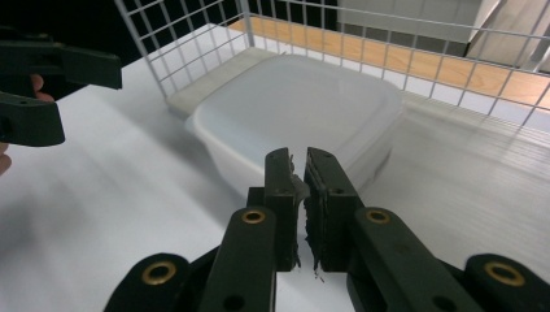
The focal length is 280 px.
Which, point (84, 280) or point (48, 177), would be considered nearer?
point (84, 280)

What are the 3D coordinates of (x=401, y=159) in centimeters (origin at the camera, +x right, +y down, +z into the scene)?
(10.3, 0.3, 22.8)

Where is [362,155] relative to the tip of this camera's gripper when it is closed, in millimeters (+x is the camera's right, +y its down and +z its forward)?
(42, -7, 50)

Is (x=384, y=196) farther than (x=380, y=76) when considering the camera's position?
No

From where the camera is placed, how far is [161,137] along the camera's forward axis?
1.044ft

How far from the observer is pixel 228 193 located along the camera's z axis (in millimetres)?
251

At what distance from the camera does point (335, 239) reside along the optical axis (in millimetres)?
77

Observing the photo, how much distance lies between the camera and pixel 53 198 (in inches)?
10.91

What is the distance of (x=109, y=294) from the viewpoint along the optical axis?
0.666 ft

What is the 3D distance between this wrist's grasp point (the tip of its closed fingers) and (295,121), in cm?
7.6

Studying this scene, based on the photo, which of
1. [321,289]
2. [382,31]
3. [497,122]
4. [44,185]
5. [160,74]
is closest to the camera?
[321,289]

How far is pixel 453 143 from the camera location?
232mm

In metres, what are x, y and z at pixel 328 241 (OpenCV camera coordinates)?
(0.015, 0.023, 0.077)

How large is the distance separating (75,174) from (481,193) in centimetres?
37.0

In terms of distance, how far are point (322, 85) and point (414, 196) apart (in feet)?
0.343

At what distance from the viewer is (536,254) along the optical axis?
16.5 cm

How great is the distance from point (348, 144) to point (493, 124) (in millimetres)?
168

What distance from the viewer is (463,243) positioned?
0.574 ft

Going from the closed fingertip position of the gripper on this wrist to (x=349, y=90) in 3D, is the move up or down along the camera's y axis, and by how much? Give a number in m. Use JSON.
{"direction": "up", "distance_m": 0.052}

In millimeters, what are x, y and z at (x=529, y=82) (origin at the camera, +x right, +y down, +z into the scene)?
(279, -80, 306)

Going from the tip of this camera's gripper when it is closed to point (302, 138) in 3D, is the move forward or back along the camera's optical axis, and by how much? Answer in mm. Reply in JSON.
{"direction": "forward", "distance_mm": 59}

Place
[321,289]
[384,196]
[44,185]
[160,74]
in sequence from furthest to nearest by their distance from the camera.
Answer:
1. [160,74]
2. [44,185]
3. [384,196]
4. [321,289]

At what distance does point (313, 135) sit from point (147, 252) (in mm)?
160

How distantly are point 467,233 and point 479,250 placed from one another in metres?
0.012

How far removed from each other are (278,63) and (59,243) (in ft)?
0.791

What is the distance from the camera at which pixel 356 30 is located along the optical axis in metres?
1.587

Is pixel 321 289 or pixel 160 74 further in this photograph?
pixel 160 74
